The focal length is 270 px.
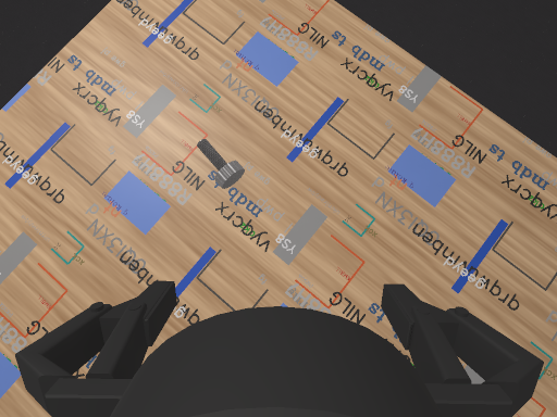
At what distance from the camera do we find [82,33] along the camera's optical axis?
1.003 feet

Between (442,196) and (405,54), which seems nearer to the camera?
(442,196)

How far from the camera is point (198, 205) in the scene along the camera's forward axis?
278 mm

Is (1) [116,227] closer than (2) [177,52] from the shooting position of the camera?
Yes

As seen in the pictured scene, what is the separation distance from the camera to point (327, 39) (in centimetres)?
30.2

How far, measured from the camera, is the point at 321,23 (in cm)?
30.5

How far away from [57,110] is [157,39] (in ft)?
0.435

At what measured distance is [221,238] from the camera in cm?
27.3

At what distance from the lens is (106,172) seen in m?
0.284

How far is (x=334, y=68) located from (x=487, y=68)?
4.330 ft

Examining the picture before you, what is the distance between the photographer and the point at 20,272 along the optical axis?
27.0cm

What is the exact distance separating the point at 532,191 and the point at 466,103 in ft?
0.368

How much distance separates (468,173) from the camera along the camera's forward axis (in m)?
0.280

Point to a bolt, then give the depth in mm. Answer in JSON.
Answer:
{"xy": [226, 171], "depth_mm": 254}

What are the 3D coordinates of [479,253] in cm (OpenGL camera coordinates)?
(19.8, -4.5, -26.9)

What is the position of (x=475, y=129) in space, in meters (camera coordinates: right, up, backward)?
(0.208, 0.083, -0.287)

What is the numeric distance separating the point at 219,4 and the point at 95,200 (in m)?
0.255

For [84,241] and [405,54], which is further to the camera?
[405,54]
